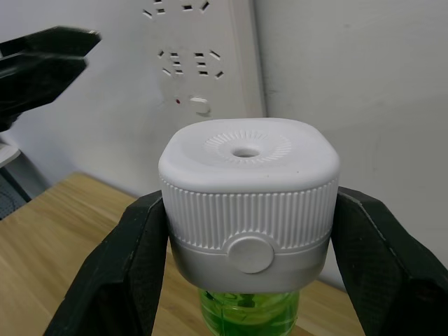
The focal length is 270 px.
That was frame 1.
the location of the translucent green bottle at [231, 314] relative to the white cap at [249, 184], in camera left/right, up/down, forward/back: 0.2 in left, 1.8 in down and 1.0 in forward
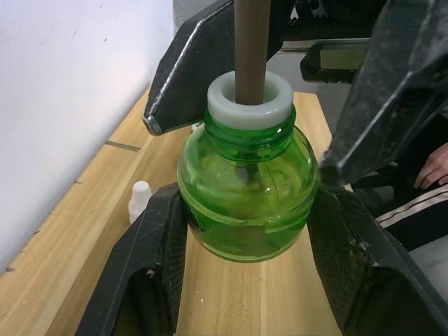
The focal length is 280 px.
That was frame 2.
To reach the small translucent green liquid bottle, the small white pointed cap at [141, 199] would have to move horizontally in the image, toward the right.
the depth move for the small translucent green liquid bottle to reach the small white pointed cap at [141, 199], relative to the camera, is farther
